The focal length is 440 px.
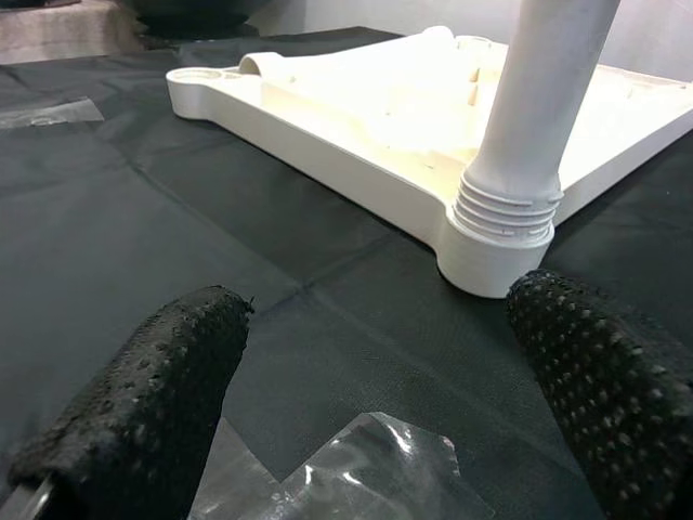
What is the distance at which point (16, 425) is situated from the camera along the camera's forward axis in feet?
0.481

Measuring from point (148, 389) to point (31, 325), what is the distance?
16.1 centimetres

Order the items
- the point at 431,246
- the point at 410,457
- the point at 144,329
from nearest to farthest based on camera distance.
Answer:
the point at 144,329
the point at 410,457
the point at 431,246

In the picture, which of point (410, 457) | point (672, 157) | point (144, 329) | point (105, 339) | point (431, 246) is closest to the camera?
point (144, 329)

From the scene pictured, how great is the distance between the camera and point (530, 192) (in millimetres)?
198

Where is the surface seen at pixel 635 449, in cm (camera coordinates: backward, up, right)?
(-6.2, -2.8, 4.0)

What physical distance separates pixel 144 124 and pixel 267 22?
837 mm

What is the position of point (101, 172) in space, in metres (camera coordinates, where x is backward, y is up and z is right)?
(-0.296, 0.055, -0.171)

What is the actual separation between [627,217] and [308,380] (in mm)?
249

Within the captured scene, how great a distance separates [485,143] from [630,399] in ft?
0.531

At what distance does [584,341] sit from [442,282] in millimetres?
151

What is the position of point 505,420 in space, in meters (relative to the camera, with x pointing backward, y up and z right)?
(-0.159, -0.061, 0.056)

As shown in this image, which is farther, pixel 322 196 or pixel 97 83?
pixel 97 83

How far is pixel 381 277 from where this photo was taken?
22.4 centimetres

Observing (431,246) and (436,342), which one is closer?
(436,342)

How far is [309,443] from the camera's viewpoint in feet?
0.482

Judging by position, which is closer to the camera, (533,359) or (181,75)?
(533,359)

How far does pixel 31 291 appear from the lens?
198 millimetres

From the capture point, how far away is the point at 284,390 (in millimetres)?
164

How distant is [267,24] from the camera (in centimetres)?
107.6

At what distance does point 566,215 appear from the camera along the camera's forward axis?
27.6cm

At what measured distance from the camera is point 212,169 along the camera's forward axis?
1.025ft

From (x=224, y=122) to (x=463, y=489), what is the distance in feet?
1.099
